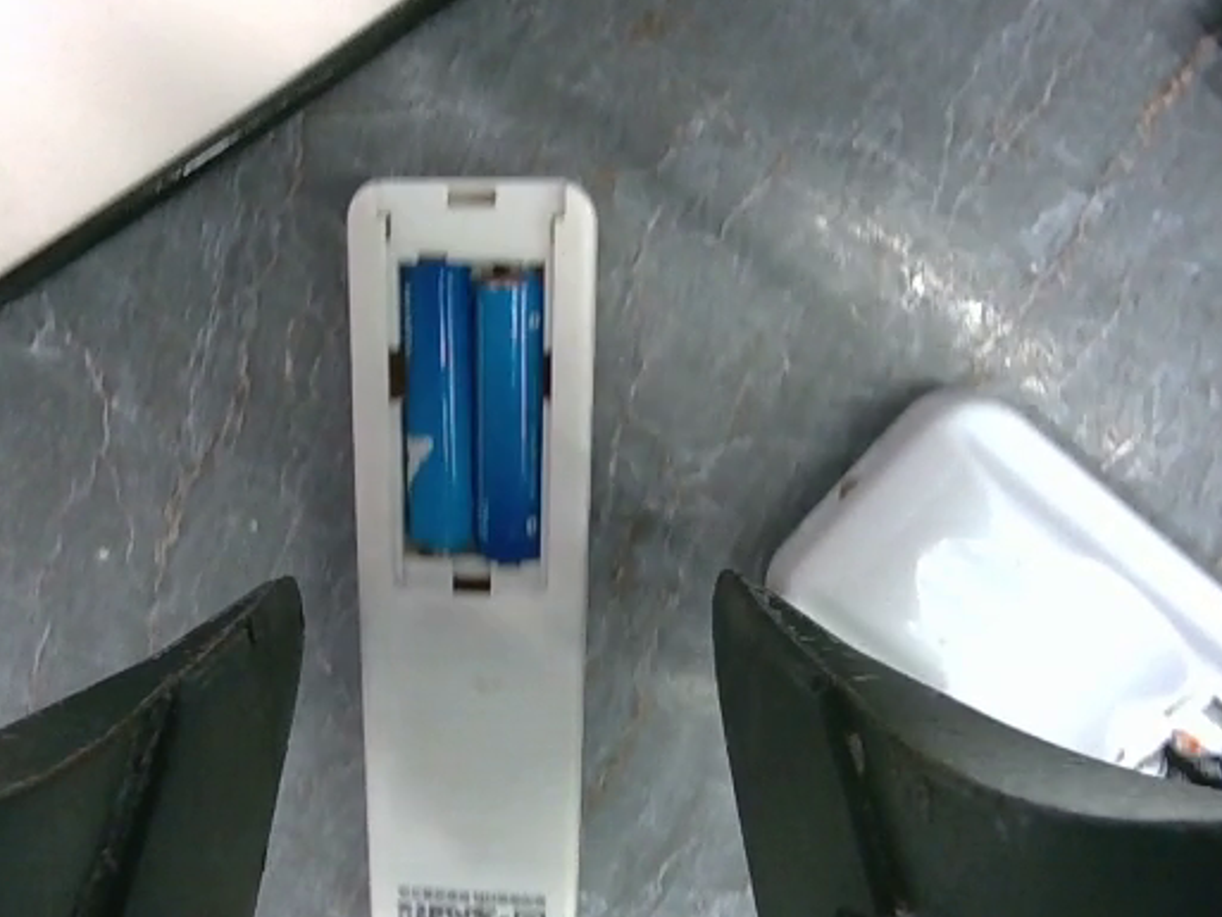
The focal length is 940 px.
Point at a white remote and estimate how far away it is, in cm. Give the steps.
Pixel: (470, 815)
Edge pixels: (360, 614), (584, 614)
Span in pixels = 584 - 360 = 224 px
Actual span ≈ 3.9 cm
Distance = focal length * actual span / span in pixels = 940 * 3.9 / 224 = 16.4 cm
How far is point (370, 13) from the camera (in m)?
0.13
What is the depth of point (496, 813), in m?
0.17
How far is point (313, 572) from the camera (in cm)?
16.7
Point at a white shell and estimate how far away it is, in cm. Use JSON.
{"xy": [982, 556], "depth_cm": 13.7}
